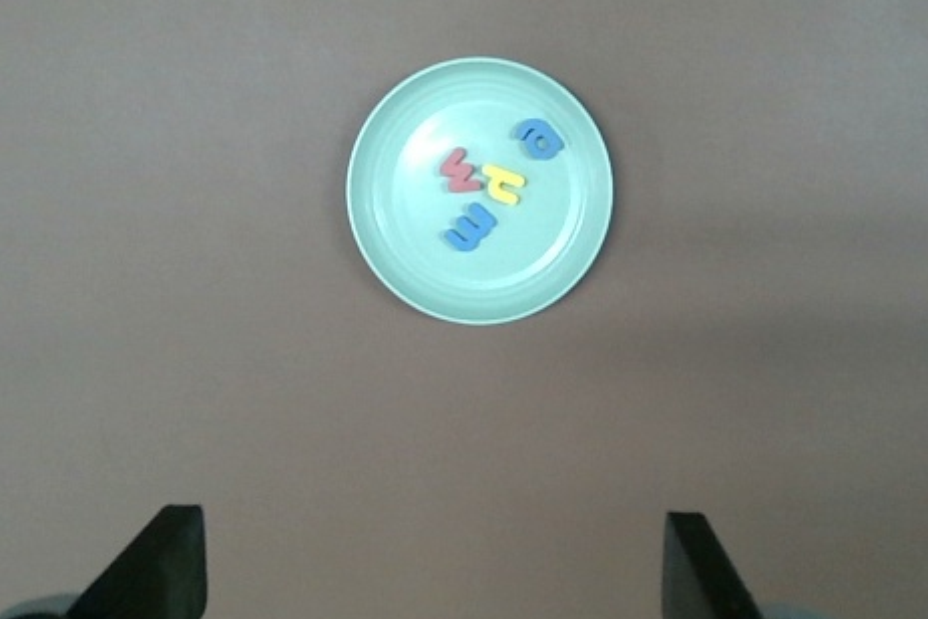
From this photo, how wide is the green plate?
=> 0.201m
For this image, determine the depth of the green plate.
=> 0.606m
